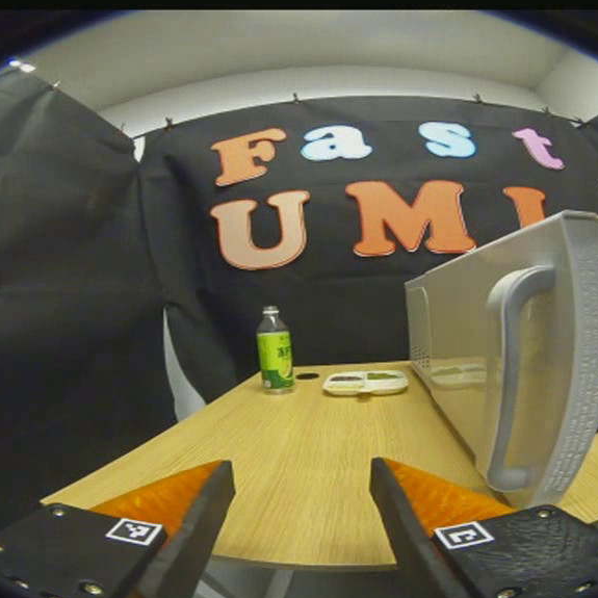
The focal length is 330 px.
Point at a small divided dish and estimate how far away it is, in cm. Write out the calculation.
Location: (365, 382)
Edges: (322, 384), (408, 381)
Size in the image = √((408 - 322)² + (384 - 381)²) = 86 px
Physical size ≈ 17.1 cm
Depth = focal length × physical size / size in the image = 330 × 17.1 / 86 = 65.6 cm
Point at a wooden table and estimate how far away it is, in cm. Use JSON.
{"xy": [306, 453], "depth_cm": 36.3}
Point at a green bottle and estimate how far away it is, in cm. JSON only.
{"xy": [275, 349], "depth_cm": 62.1}
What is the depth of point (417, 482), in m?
0.119
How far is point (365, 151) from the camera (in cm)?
90.5
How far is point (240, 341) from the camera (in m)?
1.051
